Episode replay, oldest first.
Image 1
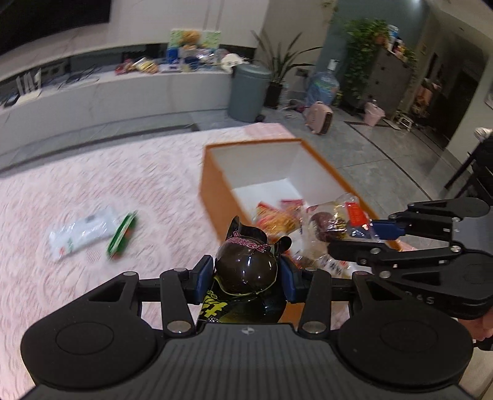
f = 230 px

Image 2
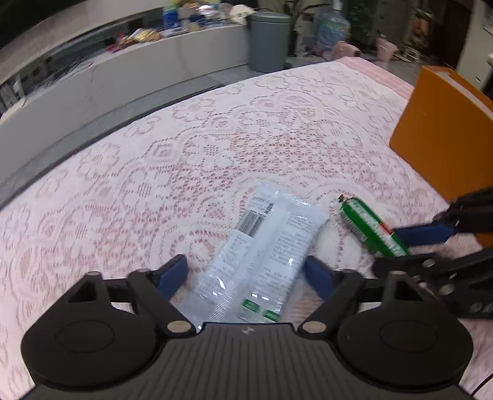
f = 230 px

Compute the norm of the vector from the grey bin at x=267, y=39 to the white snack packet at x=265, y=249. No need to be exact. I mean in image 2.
~1317mm
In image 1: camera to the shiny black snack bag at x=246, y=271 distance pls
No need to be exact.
~120mm
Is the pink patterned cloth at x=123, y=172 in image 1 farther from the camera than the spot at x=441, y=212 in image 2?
yes
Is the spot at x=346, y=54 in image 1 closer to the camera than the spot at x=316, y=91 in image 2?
no
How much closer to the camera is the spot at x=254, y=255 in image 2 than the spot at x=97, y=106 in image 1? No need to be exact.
924mm
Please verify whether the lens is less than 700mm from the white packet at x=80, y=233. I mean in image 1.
yes
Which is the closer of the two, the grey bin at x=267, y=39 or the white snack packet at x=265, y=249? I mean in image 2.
the white snack packet
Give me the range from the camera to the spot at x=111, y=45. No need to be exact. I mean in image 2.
~906mm
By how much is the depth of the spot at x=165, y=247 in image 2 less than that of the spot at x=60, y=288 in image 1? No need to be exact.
70mm
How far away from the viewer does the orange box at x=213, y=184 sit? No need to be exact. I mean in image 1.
~349mm
